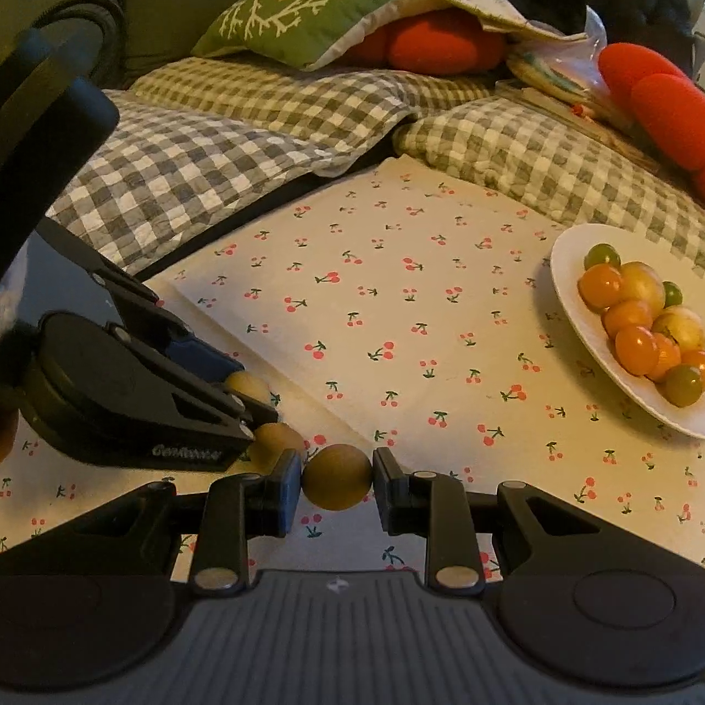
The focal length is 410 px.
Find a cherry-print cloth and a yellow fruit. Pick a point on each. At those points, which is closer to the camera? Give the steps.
Cherry-print cloth: pixel (395, 311), depth ≈ 27.7 cm
Yellow fruit: pixel (337, 477), depth ≈ 13.7 cm
Compare the depths: 13.7 < 27.7
Answer: yellow fruit
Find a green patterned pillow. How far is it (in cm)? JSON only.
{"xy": [300, 28], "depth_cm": 36.9}
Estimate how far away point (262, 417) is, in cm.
19.8
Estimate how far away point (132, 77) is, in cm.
55.4
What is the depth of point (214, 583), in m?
0.055
